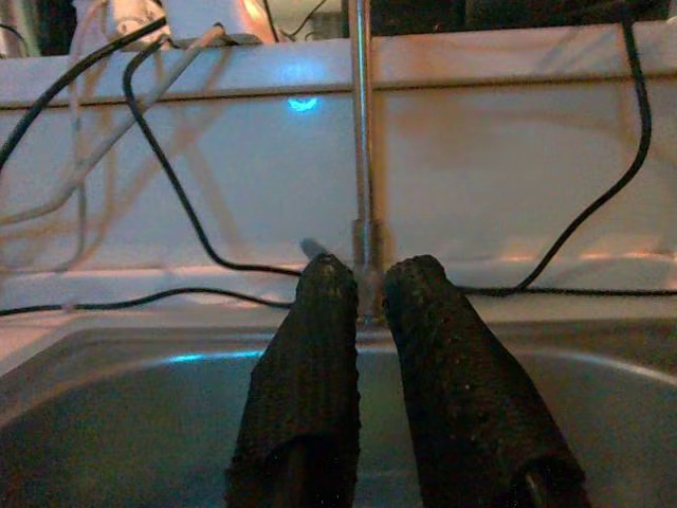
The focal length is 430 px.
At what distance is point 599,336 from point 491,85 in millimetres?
218

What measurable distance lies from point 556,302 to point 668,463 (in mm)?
137

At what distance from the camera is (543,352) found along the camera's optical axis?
0.315 metres

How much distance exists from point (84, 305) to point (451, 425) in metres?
0.444

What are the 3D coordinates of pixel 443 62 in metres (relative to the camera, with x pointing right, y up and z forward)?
(0.084, 0.148, 0.332)

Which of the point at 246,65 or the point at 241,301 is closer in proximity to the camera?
the point at 246,65

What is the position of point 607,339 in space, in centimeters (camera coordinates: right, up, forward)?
(20.6, -6.8, 31.9)

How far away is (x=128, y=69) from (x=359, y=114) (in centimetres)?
17.2

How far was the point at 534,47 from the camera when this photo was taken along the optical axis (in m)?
0.326

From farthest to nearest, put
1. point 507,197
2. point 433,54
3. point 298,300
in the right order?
point 507,197 → point 433,54 → point 298,300

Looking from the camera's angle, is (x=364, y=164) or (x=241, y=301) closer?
(x=364, y=164)

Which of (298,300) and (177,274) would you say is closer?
(298,300)

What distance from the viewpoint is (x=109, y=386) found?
31.3 cm

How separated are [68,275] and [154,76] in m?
0.224

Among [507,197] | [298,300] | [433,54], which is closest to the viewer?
[298,300]

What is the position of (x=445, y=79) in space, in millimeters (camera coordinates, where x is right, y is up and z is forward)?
(87, 137, 338)

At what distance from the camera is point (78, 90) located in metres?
0.348

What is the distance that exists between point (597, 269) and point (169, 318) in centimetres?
39.6

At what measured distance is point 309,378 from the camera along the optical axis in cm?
6.2

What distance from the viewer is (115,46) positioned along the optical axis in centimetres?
35.0

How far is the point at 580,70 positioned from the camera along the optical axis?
0.330 m

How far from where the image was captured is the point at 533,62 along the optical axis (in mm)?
330

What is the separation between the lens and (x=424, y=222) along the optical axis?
0.398 metres
